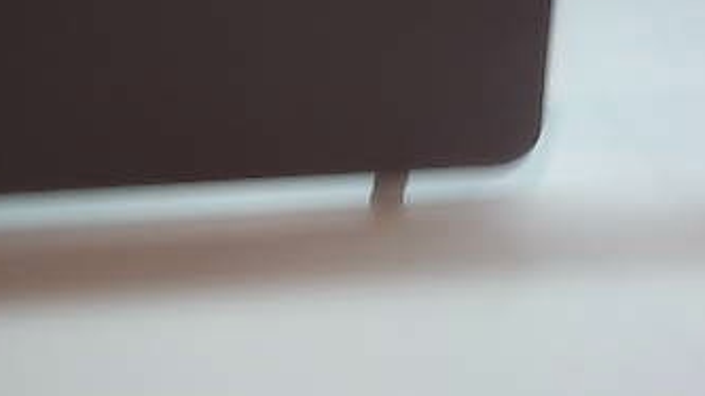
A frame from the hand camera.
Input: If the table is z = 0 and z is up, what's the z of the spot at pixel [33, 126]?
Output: 8.2 centimeters
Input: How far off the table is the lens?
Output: 29.2 centimeters
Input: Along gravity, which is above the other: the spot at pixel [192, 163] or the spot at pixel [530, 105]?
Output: The spot at pixel [530, 105]
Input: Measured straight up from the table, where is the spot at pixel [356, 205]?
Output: 0.0 centimeters
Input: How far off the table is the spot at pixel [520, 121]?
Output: 6.4 centimeters
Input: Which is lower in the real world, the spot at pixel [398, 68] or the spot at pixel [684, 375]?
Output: The spot at pixel [684, 375]
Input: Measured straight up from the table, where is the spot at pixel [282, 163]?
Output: 4.5 centimeters
